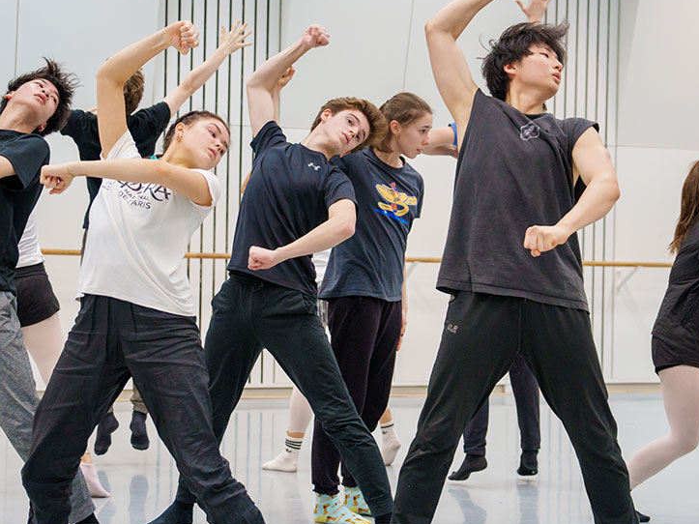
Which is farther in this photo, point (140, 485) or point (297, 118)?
point (297, 118)

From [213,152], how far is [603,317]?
585 centimetres

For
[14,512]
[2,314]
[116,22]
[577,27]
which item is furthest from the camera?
[577,27]

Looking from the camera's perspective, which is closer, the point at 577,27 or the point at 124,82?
the point at 124,82

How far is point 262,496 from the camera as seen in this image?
3517mm

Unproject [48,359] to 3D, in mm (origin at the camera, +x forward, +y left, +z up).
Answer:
(3644, 1185, -383)

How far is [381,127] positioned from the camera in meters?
3.12

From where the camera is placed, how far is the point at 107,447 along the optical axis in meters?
4.07

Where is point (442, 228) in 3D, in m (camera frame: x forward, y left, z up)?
(7.26, -0.71, 0.26)

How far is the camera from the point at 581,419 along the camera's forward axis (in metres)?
2.34

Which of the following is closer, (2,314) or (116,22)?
(2,314)

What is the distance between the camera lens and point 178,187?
7.23 feet

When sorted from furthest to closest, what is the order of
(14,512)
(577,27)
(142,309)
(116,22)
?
(577,27) → (116,22) → (14,512) → (142,309)

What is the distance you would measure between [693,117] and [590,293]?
171 cm

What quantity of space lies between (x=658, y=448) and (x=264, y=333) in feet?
4.77

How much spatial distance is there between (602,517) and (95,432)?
2.91m

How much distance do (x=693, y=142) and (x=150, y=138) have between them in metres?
5.87

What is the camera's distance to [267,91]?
3.06m

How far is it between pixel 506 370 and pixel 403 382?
184 inches

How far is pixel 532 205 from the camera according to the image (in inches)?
92.6

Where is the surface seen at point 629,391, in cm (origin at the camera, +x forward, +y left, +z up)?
(774, -229, -106)

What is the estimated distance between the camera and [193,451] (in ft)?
7.04

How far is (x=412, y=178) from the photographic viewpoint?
3446 mm
